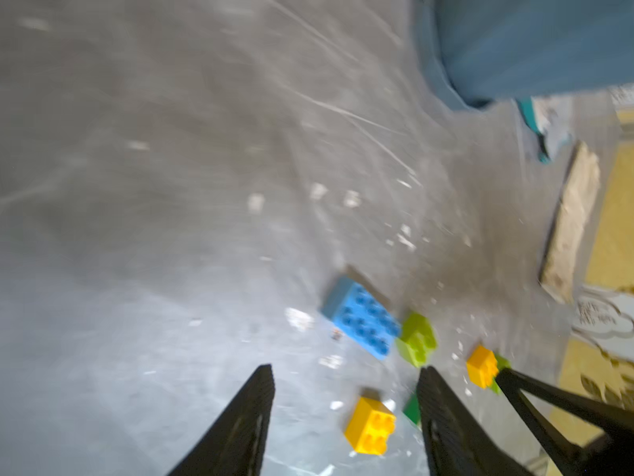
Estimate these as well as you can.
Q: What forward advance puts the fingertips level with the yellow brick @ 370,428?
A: The approach-axis offset between the TCP and the yellow brick @ 370,428 is 6.3 cm.
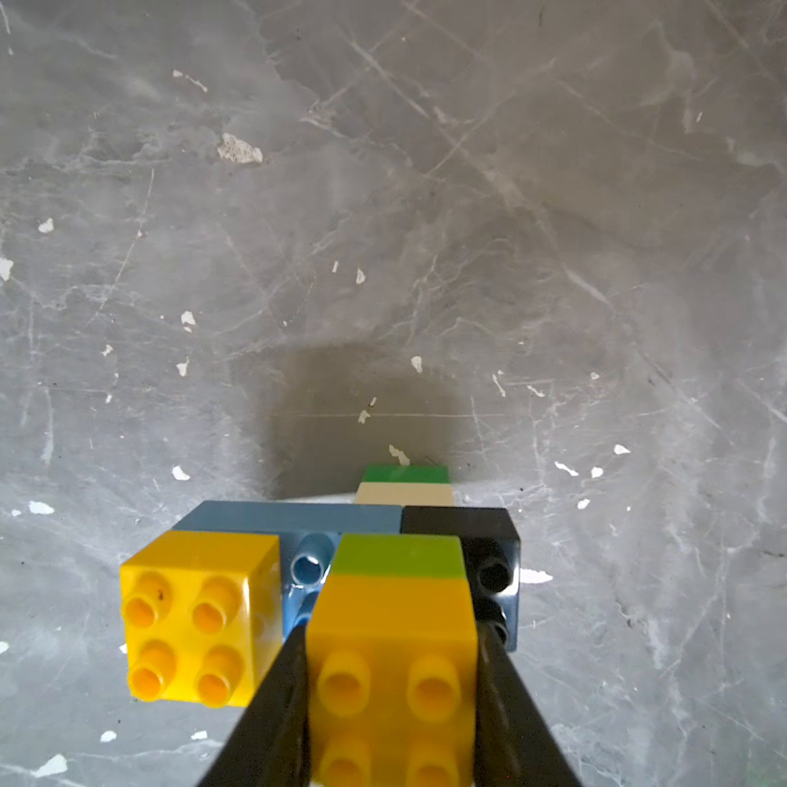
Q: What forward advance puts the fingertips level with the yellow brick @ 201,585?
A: The approach-axis offset between the TCP and the yellow brick @ 201,585 is 0.6 cm.
